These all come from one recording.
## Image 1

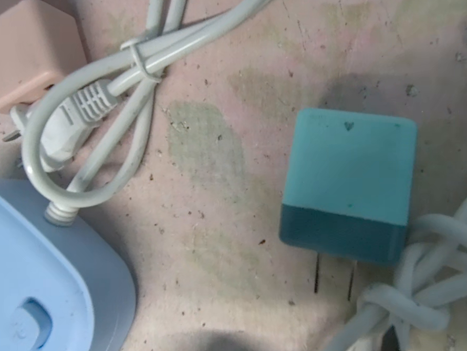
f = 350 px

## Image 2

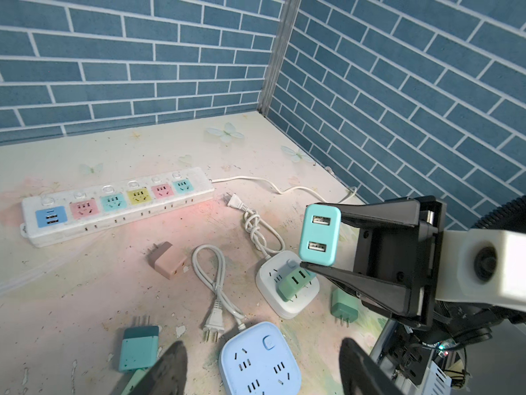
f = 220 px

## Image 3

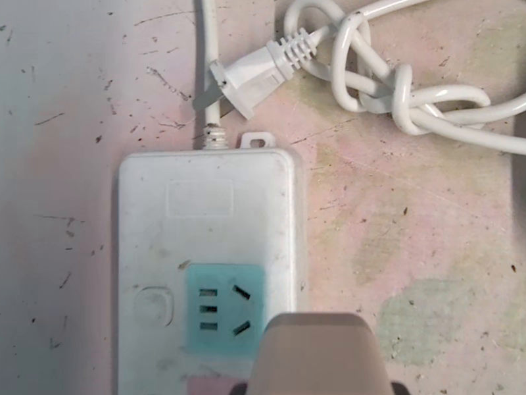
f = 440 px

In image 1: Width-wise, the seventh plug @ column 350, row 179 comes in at 4 centimeters.
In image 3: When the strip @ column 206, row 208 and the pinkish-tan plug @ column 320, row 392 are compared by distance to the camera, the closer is the pinkish-tan plug.
